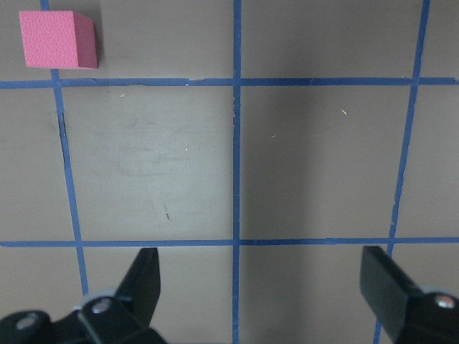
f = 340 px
Under 10 inches from my fingertips to the pinkish-red block at (58, 37)?
A) Yes B) No
=> B
